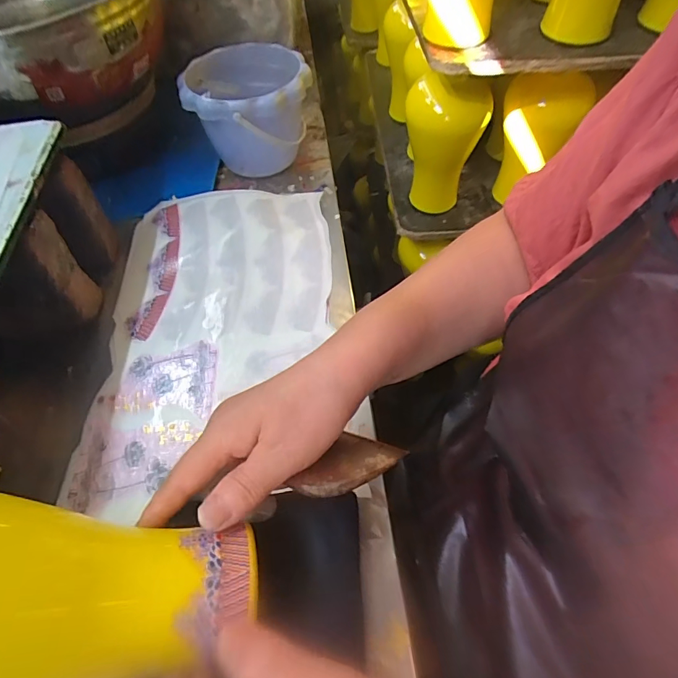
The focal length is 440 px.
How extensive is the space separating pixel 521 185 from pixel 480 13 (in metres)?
0.233

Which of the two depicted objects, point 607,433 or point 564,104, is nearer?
point 607,433

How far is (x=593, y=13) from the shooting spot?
43.3 cm

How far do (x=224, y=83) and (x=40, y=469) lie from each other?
49.4 cm

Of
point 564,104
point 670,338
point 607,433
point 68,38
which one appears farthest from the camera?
point 564,104

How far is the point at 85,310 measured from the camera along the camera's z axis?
438mm

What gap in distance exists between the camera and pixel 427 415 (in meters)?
0.504

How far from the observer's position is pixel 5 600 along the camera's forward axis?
190 millimetres

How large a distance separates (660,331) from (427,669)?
31.0 cm

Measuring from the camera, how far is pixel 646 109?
0.691 ft

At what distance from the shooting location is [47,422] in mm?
398

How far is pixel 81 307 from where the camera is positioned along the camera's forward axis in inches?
17.06

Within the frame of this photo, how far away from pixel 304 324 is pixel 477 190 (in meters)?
0.411

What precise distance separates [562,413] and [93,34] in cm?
55.9

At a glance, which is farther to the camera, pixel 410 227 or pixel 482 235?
pixel 410 227

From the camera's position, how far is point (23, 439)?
387 millimetres

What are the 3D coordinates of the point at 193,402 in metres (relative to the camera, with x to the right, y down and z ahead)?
(-0.132, 0.058, 0.396)

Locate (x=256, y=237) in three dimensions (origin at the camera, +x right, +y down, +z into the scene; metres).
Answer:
(-0.098, -0.120, 0.516)

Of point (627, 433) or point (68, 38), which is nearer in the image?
point (627, 433)

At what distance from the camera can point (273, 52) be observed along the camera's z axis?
571 millimetres

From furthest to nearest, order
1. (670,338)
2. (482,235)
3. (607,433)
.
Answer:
(482,235) → (607,433) → (670,338)

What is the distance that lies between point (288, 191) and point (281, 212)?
0.048 m

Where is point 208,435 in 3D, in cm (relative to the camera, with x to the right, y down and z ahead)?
(-7.6, 5.6, 25.0)
